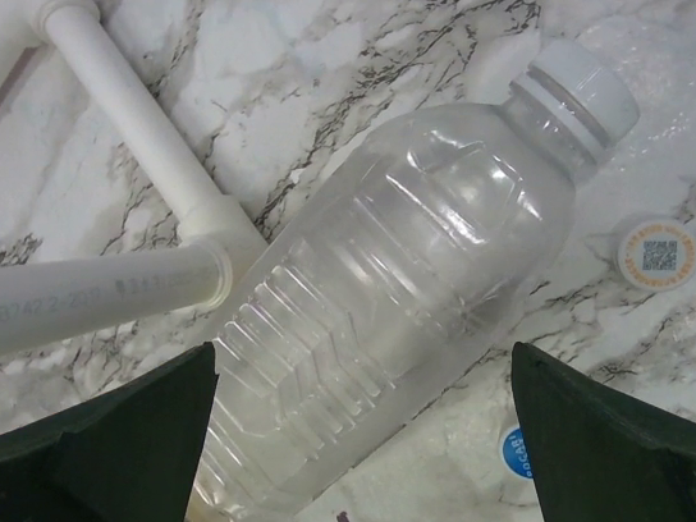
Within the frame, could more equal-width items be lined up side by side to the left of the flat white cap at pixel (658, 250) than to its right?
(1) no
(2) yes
2
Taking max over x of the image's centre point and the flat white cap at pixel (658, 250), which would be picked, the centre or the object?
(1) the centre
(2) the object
2
